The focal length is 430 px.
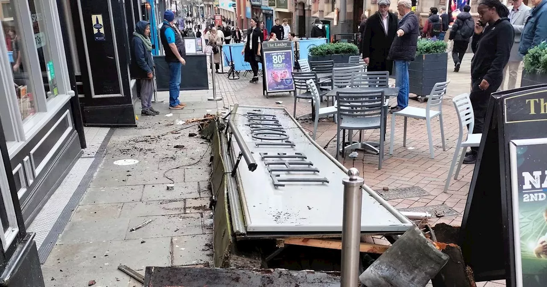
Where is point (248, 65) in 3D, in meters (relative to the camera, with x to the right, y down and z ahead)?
(-0.85, -2.63, 14.53)

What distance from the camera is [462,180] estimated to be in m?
5.11

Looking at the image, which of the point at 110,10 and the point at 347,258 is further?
the point at 110,10

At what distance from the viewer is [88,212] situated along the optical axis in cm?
437

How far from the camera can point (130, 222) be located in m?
4.13

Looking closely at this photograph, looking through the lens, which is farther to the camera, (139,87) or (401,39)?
(139,87)

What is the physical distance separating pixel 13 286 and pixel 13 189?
62 cm

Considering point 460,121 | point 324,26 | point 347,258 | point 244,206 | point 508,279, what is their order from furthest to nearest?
point 324,26 → point 460,121 → point 244,206 → point 508,279 → point 347,258

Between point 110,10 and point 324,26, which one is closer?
point 110,10

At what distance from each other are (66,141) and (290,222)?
3867 millimetres

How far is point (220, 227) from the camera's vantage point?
3289mm

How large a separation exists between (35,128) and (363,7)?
21371mm

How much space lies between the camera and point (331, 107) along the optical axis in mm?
6961

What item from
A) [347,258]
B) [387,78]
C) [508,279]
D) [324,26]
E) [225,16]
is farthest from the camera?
[225,16]

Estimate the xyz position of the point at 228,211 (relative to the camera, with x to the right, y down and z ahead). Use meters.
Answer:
(-0.33, 0.51, 3.20)

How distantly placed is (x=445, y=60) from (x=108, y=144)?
7001 mm

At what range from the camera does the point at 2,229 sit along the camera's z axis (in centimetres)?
253

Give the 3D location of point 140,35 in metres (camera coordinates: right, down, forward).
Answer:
(-2.58, -2.10, 8.30)

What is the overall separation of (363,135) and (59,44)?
4.47 meters

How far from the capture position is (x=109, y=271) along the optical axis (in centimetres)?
330

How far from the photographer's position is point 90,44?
7.21 metres

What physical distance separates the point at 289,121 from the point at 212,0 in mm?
66046

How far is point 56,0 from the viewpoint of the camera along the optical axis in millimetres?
5492
